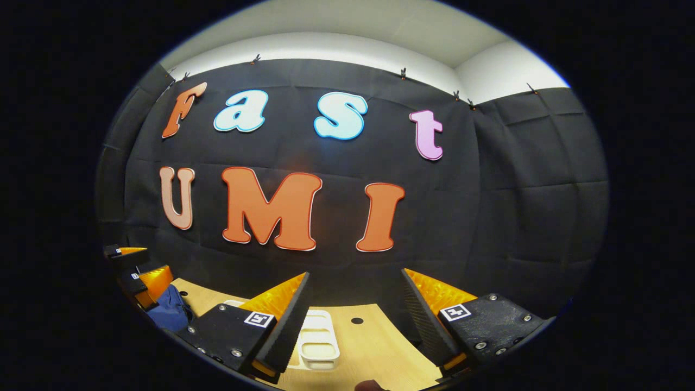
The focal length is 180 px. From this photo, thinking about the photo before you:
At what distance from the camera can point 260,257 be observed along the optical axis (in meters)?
0.559

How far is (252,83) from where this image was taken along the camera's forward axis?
0.484 m

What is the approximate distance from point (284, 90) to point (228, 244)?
2.297 ft

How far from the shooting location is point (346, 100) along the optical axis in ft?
1.862

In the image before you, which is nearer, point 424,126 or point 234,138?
point 234,138

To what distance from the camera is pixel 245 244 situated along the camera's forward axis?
1.772 ft

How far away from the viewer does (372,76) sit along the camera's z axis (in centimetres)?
59.6

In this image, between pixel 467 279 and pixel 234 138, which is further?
pixel 467 279

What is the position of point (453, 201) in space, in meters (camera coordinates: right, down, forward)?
(0.489, 0.001, 0.705)

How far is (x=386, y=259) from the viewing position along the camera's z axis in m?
0.664

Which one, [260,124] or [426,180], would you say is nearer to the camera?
[260,124]

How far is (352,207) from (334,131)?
305 mm

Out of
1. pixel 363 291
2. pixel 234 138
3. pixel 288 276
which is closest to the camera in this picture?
pixel 234 138

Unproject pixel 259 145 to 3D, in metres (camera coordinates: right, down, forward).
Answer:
(-0.299, -0.214, 0.512)

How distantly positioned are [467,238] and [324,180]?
75.3cm

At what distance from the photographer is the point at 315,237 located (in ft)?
1.931

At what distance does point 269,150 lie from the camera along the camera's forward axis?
52.2cm

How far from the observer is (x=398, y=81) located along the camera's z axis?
62.5 centimetres

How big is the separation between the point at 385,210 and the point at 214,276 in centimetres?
79.9

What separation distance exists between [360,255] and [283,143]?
537mm

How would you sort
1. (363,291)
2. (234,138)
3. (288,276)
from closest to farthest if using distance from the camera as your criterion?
1. (234,138)
2. (288,276)
3. (363,291)

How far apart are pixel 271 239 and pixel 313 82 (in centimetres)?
70.3

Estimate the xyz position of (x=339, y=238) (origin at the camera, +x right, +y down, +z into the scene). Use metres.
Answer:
(-0.029, 0.152, 0.609)
